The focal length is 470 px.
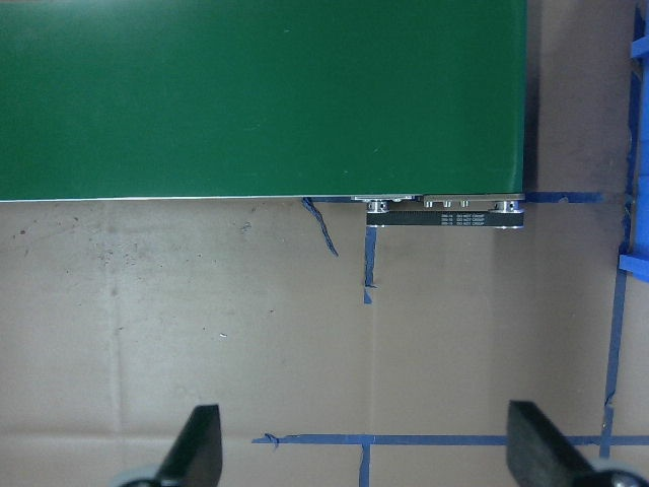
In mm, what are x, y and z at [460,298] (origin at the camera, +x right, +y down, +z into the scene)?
(124, 56, 448)

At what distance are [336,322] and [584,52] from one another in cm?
33.5

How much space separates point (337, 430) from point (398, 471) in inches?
2.94

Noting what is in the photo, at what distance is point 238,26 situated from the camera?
354mm

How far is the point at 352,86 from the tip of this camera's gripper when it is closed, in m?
0.27

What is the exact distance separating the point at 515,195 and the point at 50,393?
1.551 feet

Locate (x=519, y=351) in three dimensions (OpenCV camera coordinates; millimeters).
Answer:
(183, 108, 453)

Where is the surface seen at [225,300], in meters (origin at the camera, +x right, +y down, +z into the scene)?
(-0.101, 0.058, 0.451)

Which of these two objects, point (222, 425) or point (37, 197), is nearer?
point (37, 197)

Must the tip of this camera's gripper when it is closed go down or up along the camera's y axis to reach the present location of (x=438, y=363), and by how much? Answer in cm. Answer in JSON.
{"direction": "down", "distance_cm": 6.0}

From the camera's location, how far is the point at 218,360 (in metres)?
0.46

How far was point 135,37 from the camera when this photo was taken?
356 millimetres

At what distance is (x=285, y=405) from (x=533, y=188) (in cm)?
31.6

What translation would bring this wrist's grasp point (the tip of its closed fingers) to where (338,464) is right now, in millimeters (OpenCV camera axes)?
(-3, 164, 310)

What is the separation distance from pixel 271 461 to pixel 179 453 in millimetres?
393

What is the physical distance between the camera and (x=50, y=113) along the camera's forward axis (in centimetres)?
36.3

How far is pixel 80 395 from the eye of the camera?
46.4 cm

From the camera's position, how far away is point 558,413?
460 millimetres

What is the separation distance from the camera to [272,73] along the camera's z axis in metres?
0.36

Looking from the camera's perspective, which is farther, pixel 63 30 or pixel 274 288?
pixel 274 288

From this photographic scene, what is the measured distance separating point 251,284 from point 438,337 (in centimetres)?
18.7

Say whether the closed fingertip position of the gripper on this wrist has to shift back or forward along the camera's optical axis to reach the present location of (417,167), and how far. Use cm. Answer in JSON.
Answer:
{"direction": "forward", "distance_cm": 20.4}

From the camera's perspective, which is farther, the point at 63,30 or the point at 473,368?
the point at 473,368

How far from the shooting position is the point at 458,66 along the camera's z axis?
0.36m

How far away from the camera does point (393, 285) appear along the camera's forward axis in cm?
44.7
